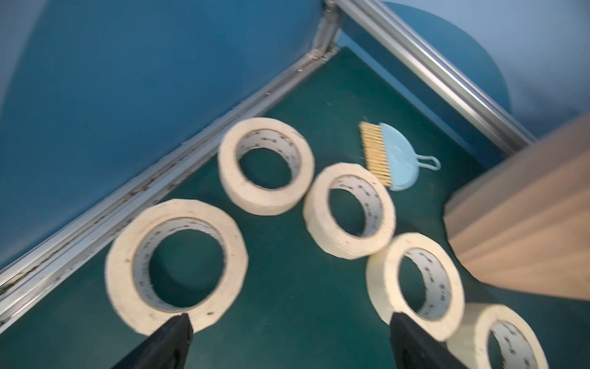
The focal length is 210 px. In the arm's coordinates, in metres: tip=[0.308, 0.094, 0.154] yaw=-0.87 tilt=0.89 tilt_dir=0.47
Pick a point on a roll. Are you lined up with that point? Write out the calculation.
Roll: pixel (140, 308)
Where the gripper would land if lowered vertically: (256, 292)
Error right in the image ≈ -0.097 m
Error up in the image ≈ -0.008 m
Image right, in the arm's axes = (cos(yaw), sin(yaw)) = (cos(-0.87), sin(-0.87)) = (0.645, -0.764)
Image up, in the arm's axes = (-sin(yaw), cos(yaw)) = (0.764, 0.645)
Move = error right · image right + error up · image up = -0.097 · (0.645, -0.764) + (-0.008) · (0.764, 0.645) = (-0.069, 0.069) m
Target = tip + move = (0.308, 0.094) + (-0.069, 0.069) = (0.239, 0.163) m
Distance to move = √((-0.069)² + 0.069²) = 0.098 m
Lined up (within 0.02 m)? 0.098 ≥ 0.02, so no
